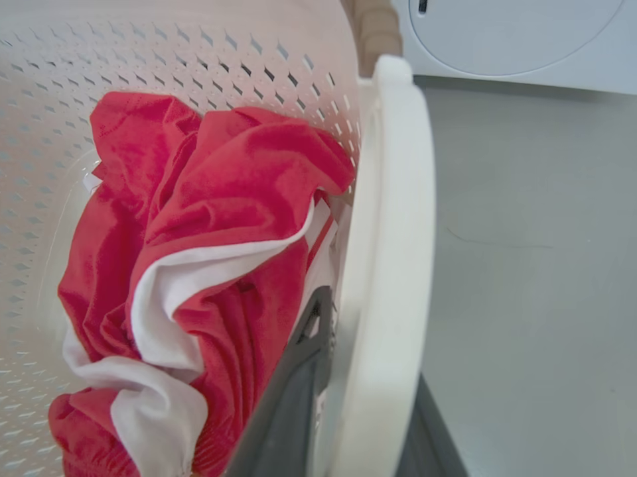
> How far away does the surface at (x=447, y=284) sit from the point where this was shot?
Looks like 19.3cm.
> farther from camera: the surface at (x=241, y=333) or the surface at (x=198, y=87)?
Looks like the surface at (x=198, y=87).
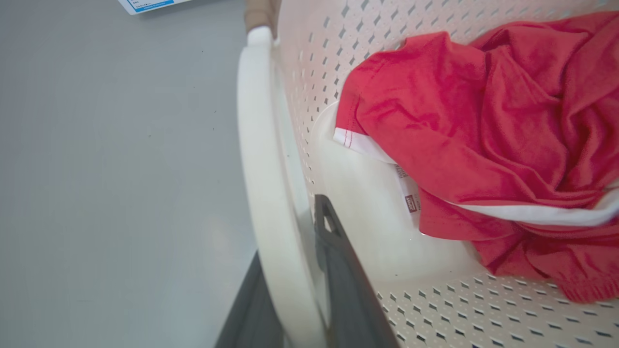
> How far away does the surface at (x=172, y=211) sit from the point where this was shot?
Looks like 21.8cm.
